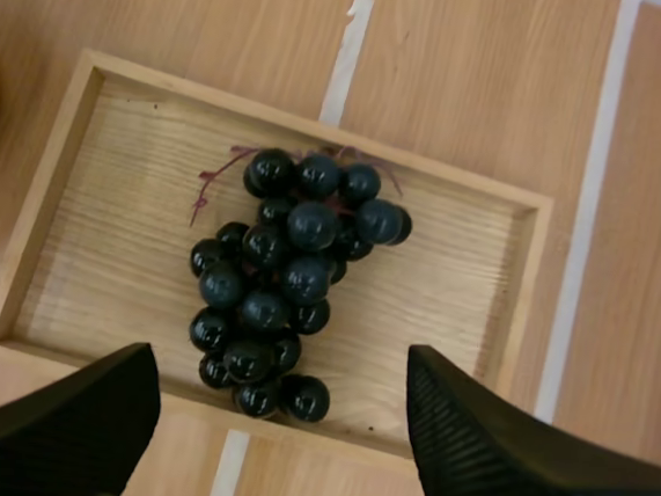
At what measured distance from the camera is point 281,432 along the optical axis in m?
0.223

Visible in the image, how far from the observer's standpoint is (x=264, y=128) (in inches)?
9.47

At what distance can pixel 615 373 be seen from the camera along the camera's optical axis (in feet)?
0.862

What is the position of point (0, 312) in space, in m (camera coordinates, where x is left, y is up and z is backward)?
(0.157, -0.031, -0.213)

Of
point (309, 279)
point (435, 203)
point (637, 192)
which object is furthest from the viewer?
point (637, 192)

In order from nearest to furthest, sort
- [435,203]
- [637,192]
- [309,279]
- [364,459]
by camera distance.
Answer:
[309,279], [364,459], [435,203], [637,192]

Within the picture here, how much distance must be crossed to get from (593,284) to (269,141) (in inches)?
8.17

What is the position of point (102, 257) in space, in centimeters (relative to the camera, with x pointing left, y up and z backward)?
(11.9, -0.5, -23.4)

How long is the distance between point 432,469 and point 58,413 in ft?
0.235

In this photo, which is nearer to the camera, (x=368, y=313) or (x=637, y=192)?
(x=368, y=313)

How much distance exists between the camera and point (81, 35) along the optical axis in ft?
0.820

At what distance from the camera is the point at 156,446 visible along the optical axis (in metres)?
0.236

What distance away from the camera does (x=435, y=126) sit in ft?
0.866

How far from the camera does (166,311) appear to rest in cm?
23.5

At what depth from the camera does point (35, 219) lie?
0.218m

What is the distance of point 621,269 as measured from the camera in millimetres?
268

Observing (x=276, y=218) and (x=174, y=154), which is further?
(x=174, y=154)

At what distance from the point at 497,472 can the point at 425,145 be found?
221mm

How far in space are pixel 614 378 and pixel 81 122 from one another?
33.0 cm

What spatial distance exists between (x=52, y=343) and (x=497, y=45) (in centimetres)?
30.3

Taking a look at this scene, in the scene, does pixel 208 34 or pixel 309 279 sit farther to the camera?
pixel 208 34

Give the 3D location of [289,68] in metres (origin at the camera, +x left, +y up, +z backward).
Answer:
(0.024, 0.104, -0.259)

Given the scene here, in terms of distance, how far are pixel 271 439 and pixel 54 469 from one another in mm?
179
